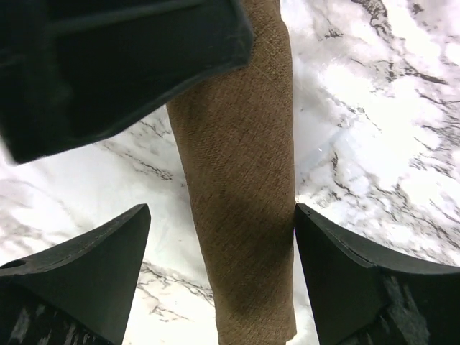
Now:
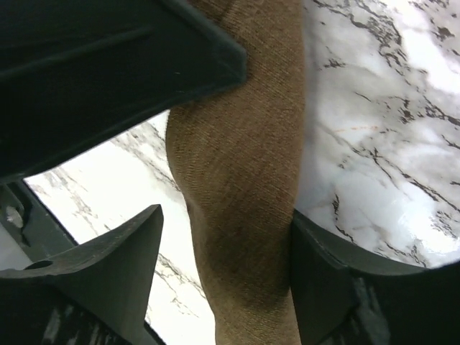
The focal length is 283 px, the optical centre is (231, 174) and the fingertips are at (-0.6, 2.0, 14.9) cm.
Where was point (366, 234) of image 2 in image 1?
[360, 182]
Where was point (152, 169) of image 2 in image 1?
[129, 161]
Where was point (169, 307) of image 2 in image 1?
[149, 319]
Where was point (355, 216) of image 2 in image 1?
[351, 169]
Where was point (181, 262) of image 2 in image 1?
[165, 263]
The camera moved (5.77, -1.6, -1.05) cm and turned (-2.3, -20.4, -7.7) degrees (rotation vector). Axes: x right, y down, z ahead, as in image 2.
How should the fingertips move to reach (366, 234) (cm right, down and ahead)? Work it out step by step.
In image 1: (360, 182)
Lens distortion: small
Corrected for the turn = (360, 182) rotated by (2.3, 20.4, 7.7) degrees = (510, 201)
Shift in x = 510 - 366 = 144 px
Pixels from centre = 510 - 231 = 279 px
Depth = (focal length · move right - pixels from centre · move ahead) / shift = (283 · 5.77 - 279 · (-1.05)) / 144 = (1632.91 - (-292.95)) / 144 = 1925.86 / 144 = 13.4 cm
Right of the camera = (x - centre x) · depth / focal length = (366 - 231) · 13.4 / 283 = 6.4 cm
Down from the camera = (y - centre y) · depth / focal length = (234 - 174) · 13.4 / 283 = 2.8 cm
From the fingertips = (right, down, depth) - fingertips = (6.4, 2.8, 13.4) - (-0.6, 2.0, 14.9) = (7.0, 0.8, -1.5) cm
Would the fingertips close on that exact spot? no
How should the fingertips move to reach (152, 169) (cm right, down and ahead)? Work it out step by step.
In image 1: (129, 161)
Lens distortion: small
Corrected for the turn = (129, 161) rotated by (2.3, 20.4, 7.7) degrees = (237, 144)
Shift in x = 237 - 152 = 85 px
Pixels from centre = 237 - 231 = 6 px
Depth = (focal length · move right - pixels from centre · move ahead) / shift = (283 · 5.77 - 6 · (-1.05)) / 85 = (1632.91 - (-6.3)) / 85 = 1639.21 / 85 = 19.3 cm
Right of the camera = (x - centre x) · depth / focal length = (152 - 231) · 19.3 / 283 = -5.4 cm
Down from the camera = (y - centre y) · depth / focal length = (169 - 174) · 19.3 / 283 = -0.3 cm
From the fingertips = (right, down, depth) - fingertips = (-5.4, -0.3, 19.3) - (-0.6, 2.0, 14.9) = (-4.8, -2.3, 4.4) cm
Would the fingertips close on that exact spot? no
